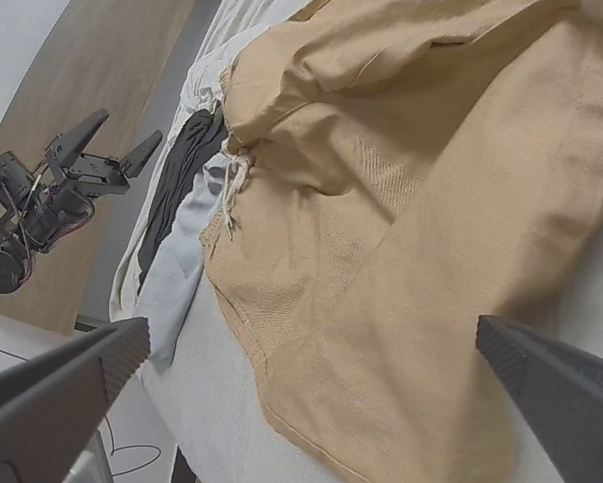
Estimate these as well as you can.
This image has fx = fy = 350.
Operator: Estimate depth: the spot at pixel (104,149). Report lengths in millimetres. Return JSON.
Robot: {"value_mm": 949}
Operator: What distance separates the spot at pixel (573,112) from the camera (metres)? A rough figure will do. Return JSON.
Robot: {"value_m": 0.12}
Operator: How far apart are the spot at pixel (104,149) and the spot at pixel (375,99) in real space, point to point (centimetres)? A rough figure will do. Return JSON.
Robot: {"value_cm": 98}
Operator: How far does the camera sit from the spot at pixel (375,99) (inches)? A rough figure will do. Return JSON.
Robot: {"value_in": 9}
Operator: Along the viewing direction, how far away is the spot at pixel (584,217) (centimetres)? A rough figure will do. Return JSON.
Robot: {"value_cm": 11}
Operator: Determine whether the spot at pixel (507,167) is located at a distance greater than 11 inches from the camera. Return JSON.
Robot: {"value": false}
